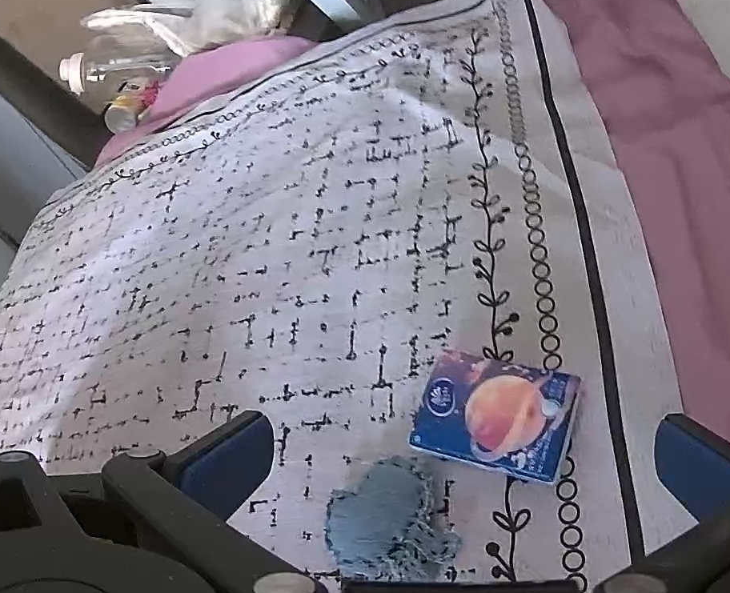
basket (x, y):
Not in frame.
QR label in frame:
No.
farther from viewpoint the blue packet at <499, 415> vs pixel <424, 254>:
Pixel <424, 254>.
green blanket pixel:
Not in the image.
